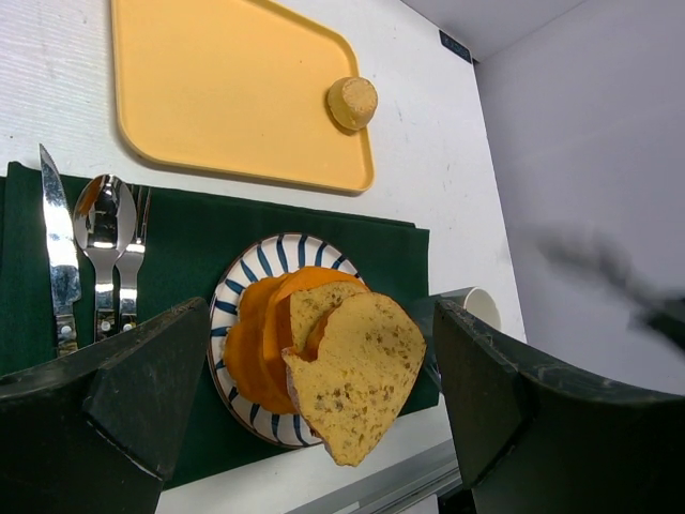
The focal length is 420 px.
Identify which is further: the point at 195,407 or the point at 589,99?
the point at 589,99

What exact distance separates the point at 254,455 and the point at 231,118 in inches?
12.68

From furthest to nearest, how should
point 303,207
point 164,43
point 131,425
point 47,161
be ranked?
point 303,207, point 164,43, point 47,161, point 131,425

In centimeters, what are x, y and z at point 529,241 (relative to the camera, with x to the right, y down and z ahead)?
(38.2, -3.8, 82.0)

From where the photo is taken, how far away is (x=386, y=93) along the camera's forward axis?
2.040 ft

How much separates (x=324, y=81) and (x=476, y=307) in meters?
0.33

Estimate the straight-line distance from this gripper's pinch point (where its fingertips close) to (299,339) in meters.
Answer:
0.14

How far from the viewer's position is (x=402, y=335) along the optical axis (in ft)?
1.01

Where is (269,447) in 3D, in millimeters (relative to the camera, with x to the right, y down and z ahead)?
(-58, 167, 375)

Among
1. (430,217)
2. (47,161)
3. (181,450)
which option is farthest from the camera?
(430,217)

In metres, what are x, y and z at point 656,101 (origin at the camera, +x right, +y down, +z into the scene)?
(0.526, -0.261, 0.678)

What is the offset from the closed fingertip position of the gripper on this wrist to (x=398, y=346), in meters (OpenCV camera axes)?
(0.052, 0.045, 0.153)

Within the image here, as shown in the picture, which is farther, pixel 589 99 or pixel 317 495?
pixel 589 99

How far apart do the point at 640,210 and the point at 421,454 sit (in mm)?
542

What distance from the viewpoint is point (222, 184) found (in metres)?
0.41

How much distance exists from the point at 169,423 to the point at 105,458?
0.03 m

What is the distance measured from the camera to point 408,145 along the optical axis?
632mm

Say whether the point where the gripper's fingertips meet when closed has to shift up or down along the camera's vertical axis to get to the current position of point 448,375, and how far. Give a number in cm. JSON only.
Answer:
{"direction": "down", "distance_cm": 1.9}

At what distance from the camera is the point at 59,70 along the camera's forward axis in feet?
1.08

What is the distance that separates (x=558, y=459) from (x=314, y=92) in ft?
1.66

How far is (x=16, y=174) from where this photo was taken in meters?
0.28

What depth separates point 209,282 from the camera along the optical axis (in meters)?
0.36

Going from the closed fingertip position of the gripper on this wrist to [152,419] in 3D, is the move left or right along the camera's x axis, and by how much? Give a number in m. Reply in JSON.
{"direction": "left", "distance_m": 0.039}

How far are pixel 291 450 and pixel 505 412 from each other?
0.34 metres

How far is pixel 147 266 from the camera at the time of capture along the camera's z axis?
33.0 centimetres

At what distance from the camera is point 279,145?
1.509ft

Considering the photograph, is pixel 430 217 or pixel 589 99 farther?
pixel 589 99
